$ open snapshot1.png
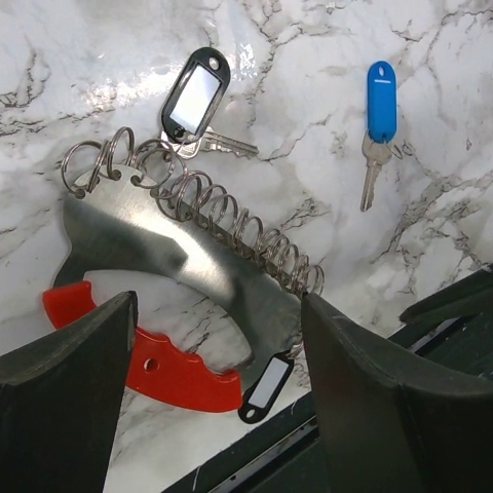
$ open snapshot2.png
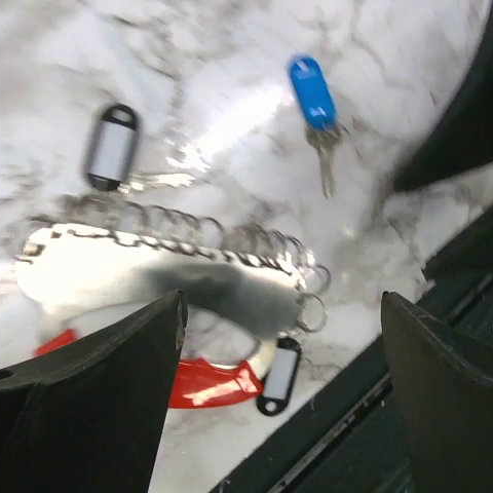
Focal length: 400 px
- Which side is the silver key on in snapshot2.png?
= right
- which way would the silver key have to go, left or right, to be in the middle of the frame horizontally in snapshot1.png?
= left
